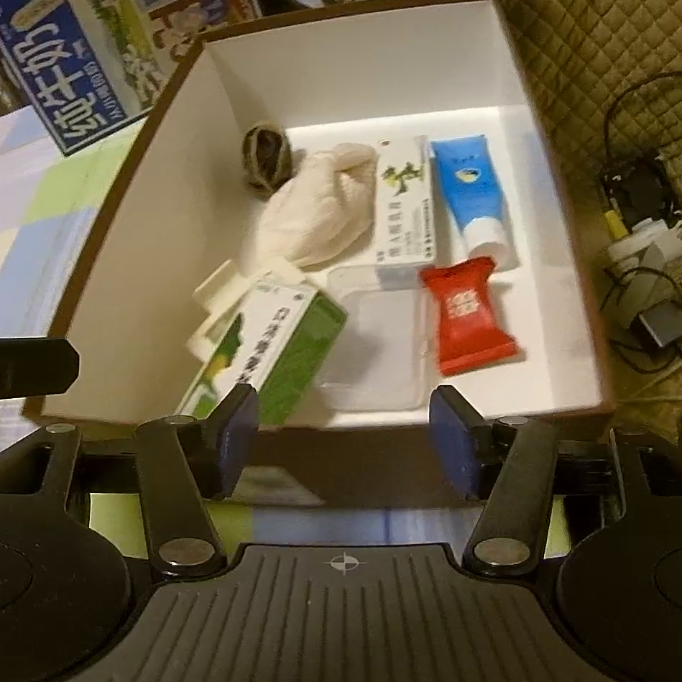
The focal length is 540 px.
In the actual world, the ointment carton seen at column 405, row 202 is how far from the dark netted ball seen at column 266, row 155, in millimetres? -> Approx. 123 mm.
Before I do anything, I need to know how wide the dark netted ball is. Use millimetres. -> Approx. 40 mm.
Which is at less depth: the red candy packet or the dark netted ball? -> The red candy packet.
